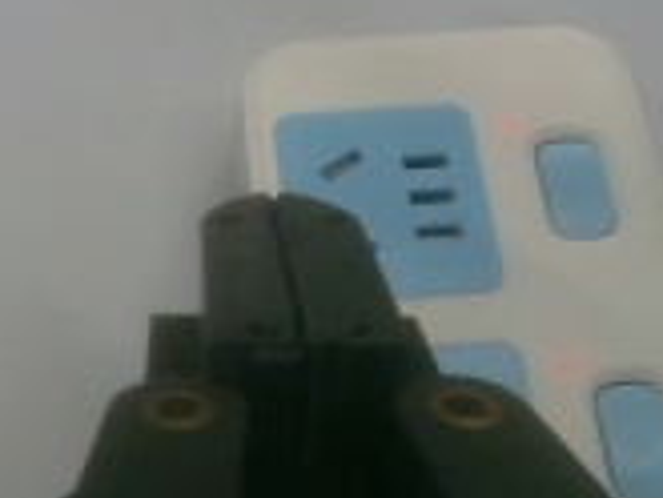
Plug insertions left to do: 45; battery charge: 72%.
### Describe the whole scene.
A white power strip with blue socket panels and blue switches lies on a plain, pale grey surface, with small red lights glowing beside the switches. A black gripper with its jaws together reaches in from the bottom and covers part of the sockets. The image is slightly blurry.

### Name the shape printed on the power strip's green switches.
The switches are blue, not green.

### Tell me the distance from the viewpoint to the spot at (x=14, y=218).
about 166 millimetres

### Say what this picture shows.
A dark gripper with its jaws closed is positioned over a white power strip with blue sockets and switches on a plain grey surface.

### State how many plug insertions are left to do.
45 insertions

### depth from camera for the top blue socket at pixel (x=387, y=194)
about 149 millimetres

